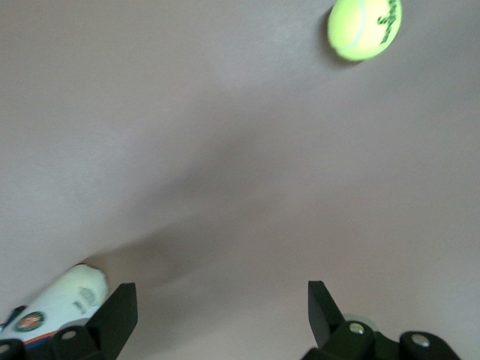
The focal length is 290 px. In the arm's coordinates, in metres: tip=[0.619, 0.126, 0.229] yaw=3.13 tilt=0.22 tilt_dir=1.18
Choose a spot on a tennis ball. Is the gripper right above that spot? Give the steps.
Tennis ball: pixel (364, 26)
Where the gripper would land: (246, 170)
Gap right in the image ~ 0.114 m
Gap up in the image ~ 0.160 m
Image right, in the arm's axes = (cos(yaw), sin(yaw)) = (cos(3.13), sin(3.13)) = (-1.000, 0.012)
Image up, in the arm's axes = (-sin(yaw), cos(yaw)) = (-0.012, -1.000)
Move = gap right * image right + gap up * image up = 0.114 * (-1.000, 0.012) + 0.160 * (-0.012, -1.000) = (-0.116, -0.159) m
Target = tip + move = (0.619, 0.126) + (-0.116, -0.159) = (0.503, -0.033) m
Distance to move = sqrt((-0.116)**2 + (-0.159)**2) = 0.197 m
Lined up (within 0.02 m)? 0.197 >= 0.02, so no
